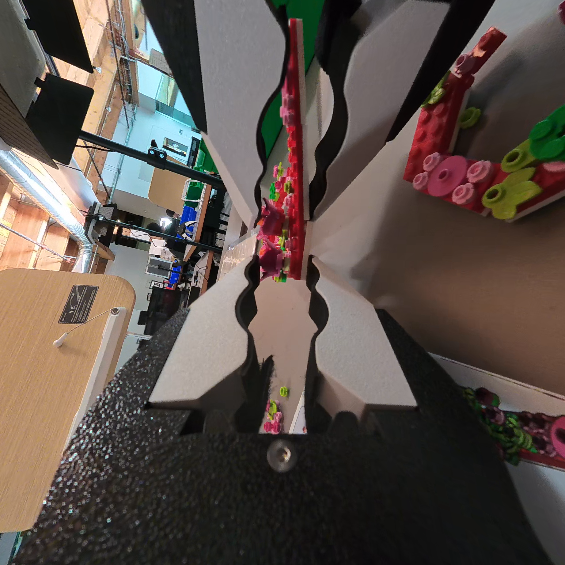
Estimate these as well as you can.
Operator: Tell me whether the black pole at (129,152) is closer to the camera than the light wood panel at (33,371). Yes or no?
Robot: No
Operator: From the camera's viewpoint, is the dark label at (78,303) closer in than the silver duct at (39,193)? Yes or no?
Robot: Yes
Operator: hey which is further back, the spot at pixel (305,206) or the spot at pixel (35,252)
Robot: The spot at pixel (35,252)
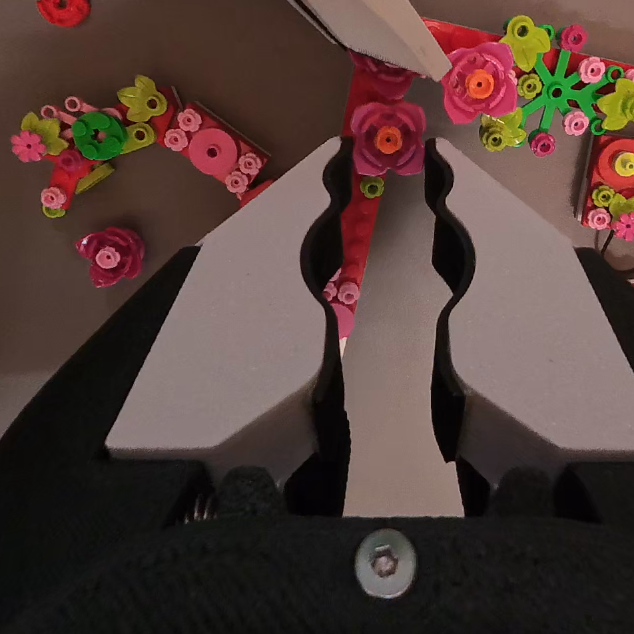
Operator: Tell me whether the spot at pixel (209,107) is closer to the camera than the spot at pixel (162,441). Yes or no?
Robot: No
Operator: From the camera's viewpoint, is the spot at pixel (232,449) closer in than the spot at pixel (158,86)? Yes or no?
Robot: Yes
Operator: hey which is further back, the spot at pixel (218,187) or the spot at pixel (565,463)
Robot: The spot at pixel (218,187)
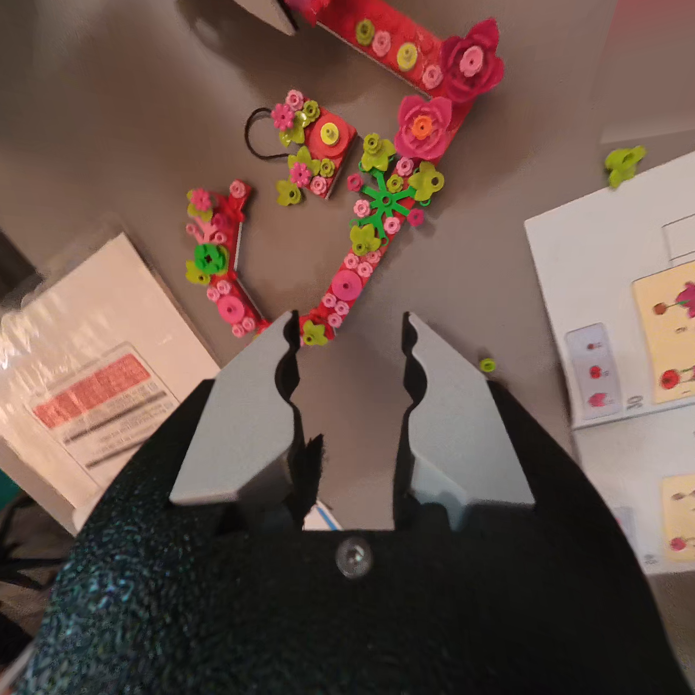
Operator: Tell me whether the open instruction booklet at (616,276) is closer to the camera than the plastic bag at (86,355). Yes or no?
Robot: Yes
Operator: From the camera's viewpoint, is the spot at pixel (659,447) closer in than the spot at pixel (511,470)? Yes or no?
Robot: No
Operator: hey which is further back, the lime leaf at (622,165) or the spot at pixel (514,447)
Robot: The lime leaf at (622,165)
